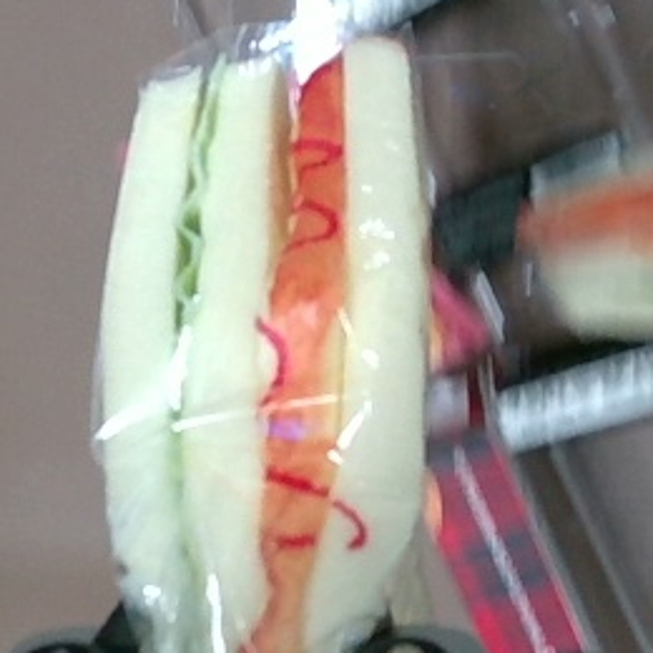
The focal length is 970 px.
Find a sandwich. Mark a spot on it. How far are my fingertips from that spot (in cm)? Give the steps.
Where the fingertips would meet: at (271, 577), depth ~ 15.5 cm
Sandwich: at (262, 320), depth ~ 14.1 cm
Forward = object depth - fingertip depth = 14.1 - 15.5 = -1.4 cm
Right of the fingertips ~ 0.0 cm
Down from the fingertips ~ -4.2 cm
Straight-line distance = sqrt(forward**2 + right**2 + down**2) = sqrt((-1.4)**2 + 0.0**2 + (-4.2)**2) = 4.4 cm
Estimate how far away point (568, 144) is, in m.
0.352
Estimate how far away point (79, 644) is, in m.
0.113
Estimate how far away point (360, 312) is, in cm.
14.2
